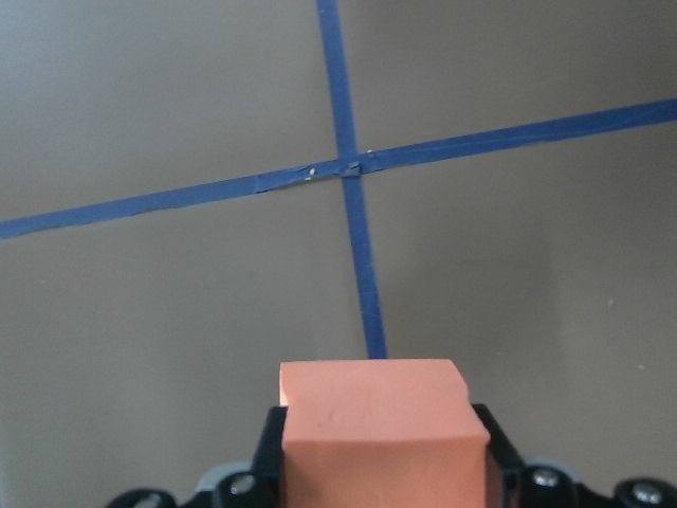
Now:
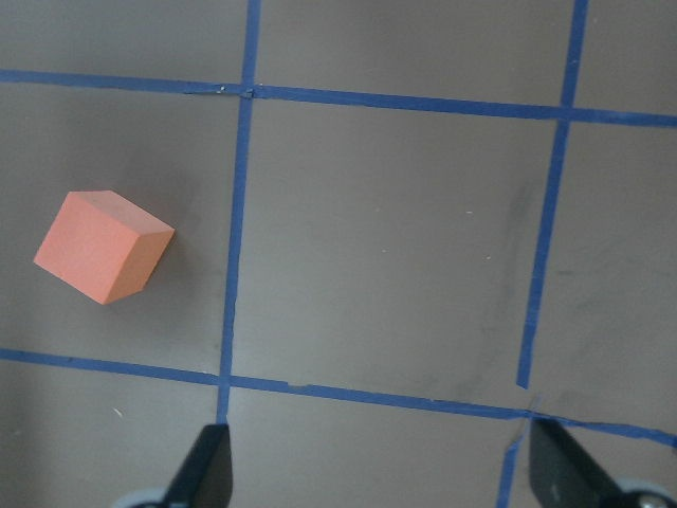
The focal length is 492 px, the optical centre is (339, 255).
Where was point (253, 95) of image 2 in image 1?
[361, 171]
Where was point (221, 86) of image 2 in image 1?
[310, 169]
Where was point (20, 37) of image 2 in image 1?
[16, 173]
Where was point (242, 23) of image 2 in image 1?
[322, 70]
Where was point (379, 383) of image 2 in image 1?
out of view
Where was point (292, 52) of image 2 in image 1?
[407, 91]
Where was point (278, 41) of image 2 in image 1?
[382, 81]
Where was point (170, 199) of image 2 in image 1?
[267, 355]
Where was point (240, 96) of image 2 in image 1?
[342, 177]
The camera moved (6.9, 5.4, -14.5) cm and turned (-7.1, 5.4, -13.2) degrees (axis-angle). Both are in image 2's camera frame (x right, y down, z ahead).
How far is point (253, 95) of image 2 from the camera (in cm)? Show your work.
Same point in image 1: (361, 171)
Lens distortion: small
With the camera's turn undone = (361, 171) rotated by (7.1, -5.4, 13.2) degrees = (341, 109)
Parallax in x = 341 - 253 = 88 px
Pixels from centre = 341 - 339 = 2 px
Depth = (focal length * move right - pixels from centre * move ahead) / parallax = (492 * 6.9 - 2 * (-14.5)) / 88 = (3394.8 - (-29)) / 88 = 3423.8 / 88 = 38.9 cm
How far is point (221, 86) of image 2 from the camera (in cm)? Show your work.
Same point in image 1: (310, 169)
Lens distortion: small
With the camera's turn undone = (310, 169) rotated by (7.1, -5.4, 13.2) degrees = (290, 94)
Parallax in x = 290 - 221 = 69 px
Pixels from centre = 290 - 339 = -49 px
Depth = (focal length * move right - pixels from centre * move ahead) / parallax = (492 * 6.9 - (-49) * (-14.5)) / 69 = (3394.8 - 710.5) / 69 = 2684.3 / 69 = 38.9 cm
